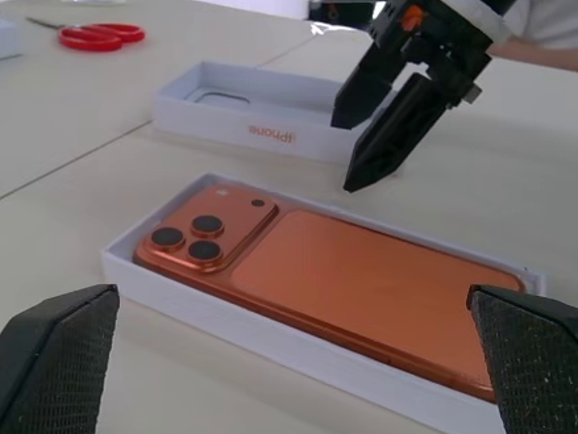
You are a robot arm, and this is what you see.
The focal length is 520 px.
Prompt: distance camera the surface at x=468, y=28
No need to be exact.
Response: That's 11 inches.

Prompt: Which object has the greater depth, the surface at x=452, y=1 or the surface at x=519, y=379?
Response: The surface at x=452, y=1 is the more distant one.

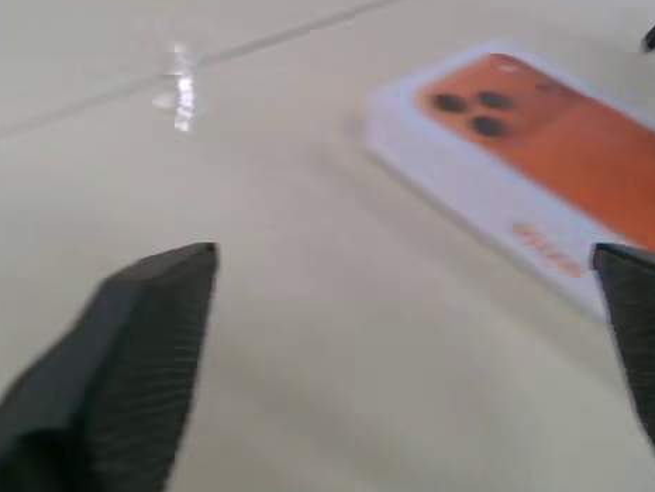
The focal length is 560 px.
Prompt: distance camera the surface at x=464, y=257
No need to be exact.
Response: That's 8 inches.

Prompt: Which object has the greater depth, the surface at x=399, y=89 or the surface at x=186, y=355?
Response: The surface at x=399, y=89 is the more distant one.

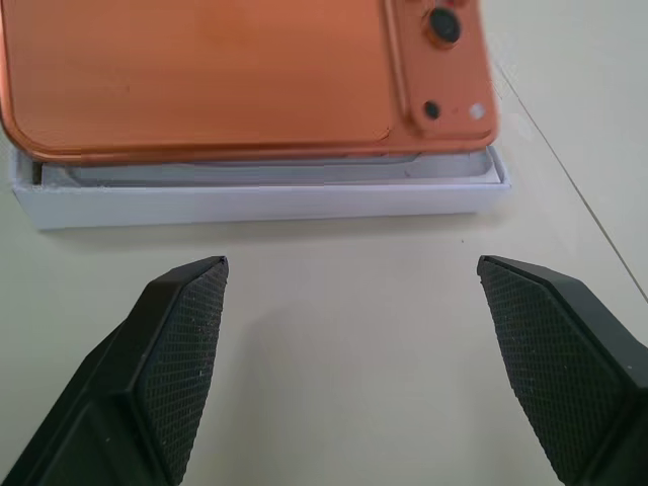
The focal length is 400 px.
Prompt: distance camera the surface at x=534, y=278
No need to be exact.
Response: That's 3 inches.

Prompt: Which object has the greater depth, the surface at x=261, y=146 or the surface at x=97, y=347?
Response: The surface at x=261, y=146 is the more distant one.

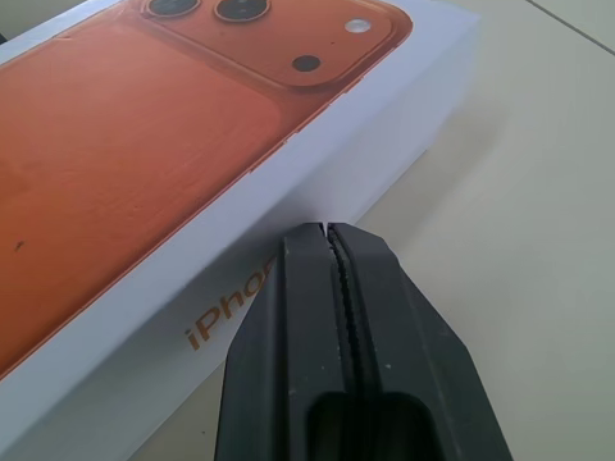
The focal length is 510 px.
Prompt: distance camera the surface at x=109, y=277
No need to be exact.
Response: That's 3 inches.

